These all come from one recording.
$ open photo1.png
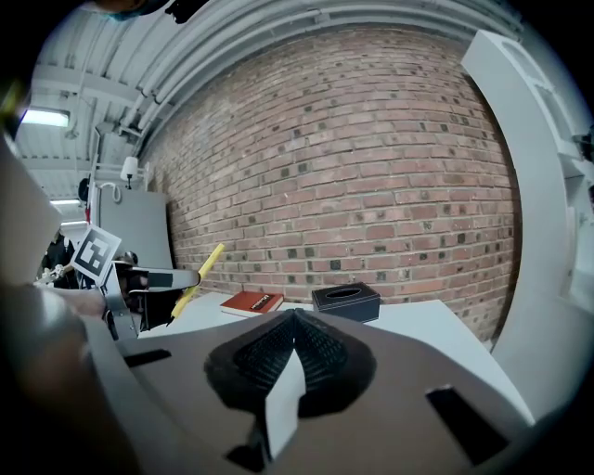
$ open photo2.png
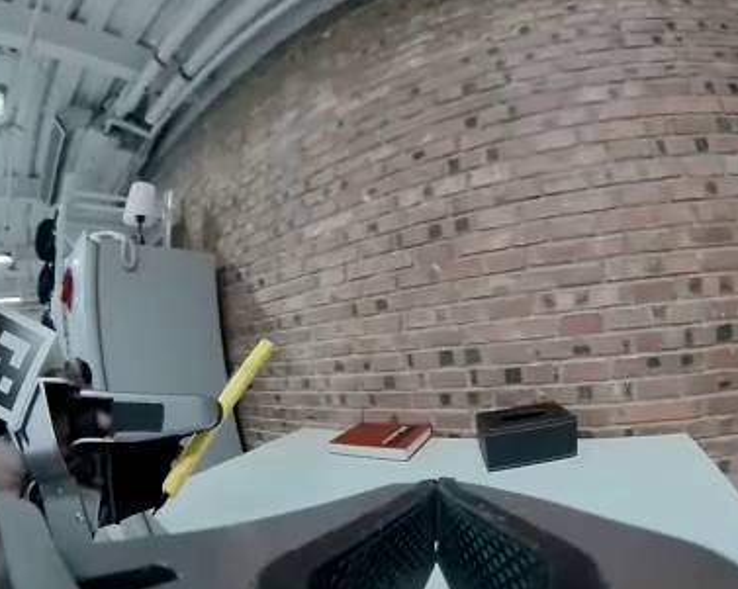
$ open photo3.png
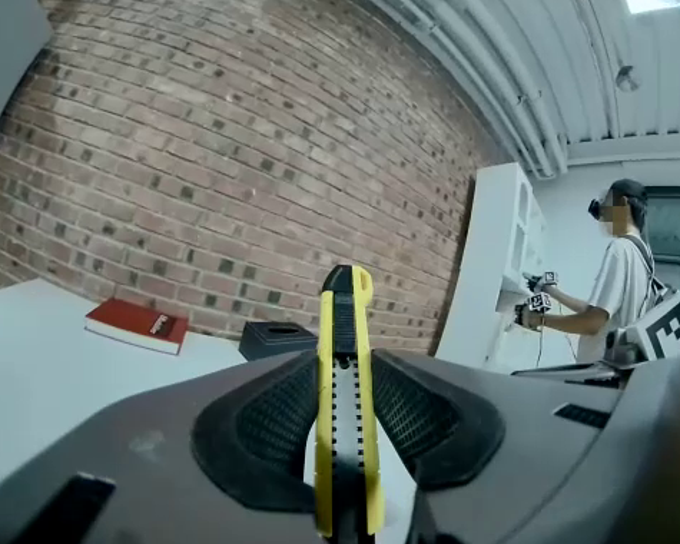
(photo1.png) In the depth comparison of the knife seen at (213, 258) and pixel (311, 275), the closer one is the knife seen at (213, 258).
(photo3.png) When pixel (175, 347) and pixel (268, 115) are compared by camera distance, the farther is pixel (268, 115).
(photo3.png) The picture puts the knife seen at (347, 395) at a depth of 104 mm.
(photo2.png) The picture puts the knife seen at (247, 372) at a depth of 243 mm.
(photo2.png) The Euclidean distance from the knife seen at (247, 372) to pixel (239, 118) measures 1557 mm.
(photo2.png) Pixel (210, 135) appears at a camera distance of 1527 mm.
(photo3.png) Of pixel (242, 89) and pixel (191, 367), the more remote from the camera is pixel (242, 89).
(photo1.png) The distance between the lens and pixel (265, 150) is 580 mm.
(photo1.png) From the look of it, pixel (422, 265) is 424 mm from the camera.
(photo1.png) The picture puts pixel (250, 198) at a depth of 628 mm.
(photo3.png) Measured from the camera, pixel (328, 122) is 688 mm away.
